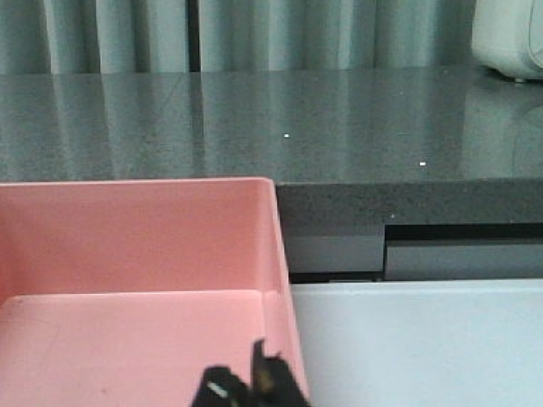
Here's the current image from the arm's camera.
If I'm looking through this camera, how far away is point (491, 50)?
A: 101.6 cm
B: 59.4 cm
A: 101.6 cm
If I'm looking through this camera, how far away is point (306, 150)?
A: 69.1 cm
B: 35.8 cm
A: 69.1 cm
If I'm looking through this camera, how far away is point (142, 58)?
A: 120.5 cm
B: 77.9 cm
A: 120.5 cm
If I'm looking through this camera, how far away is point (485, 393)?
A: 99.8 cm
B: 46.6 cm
B: 46.6 cm
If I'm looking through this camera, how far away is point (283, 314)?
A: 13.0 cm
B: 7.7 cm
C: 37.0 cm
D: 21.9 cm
C: 37.0 cm
